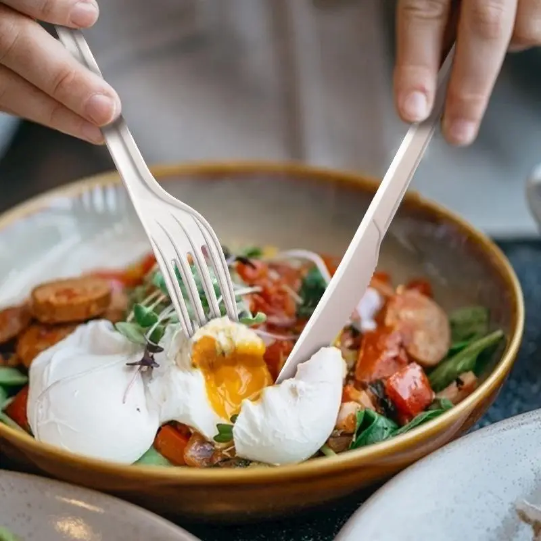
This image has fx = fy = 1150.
1. how far away is the sliced sausage at (71, 299) from the fork handle at (115, 130)
0.087 m
2. The sliced sausage at (71, 299) — how long is it?
0.036 m
3. What's the distance from my viewpoint to the sliced sausage at (71, 299)?
0.503 m
4. In this picture, how far from the camera is the fork handle?
0.457 m
